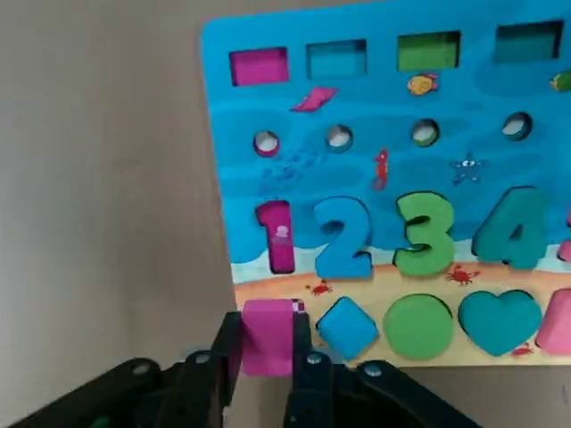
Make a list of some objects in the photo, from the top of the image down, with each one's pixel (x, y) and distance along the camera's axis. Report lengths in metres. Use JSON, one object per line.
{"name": "blue puzzle board", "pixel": [362, 134], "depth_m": 0.140}
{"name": "pink number one", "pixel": [274, 216], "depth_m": 0.156}
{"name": "green number three", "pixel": [428, 217], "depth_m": 0.148}
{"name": "blue number two", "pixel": [343, 258], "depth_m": 0.154}
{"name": "teal heart block", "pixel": [498, 325], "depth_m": 0.161}
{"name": "green circle block", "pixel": [416, 326], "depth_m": 0.164}
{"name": "blue diamond block", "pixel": [346, 328], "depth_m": 0.165}
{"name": "pink puzzle piece", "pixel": [268, 341], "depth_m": 0.145}

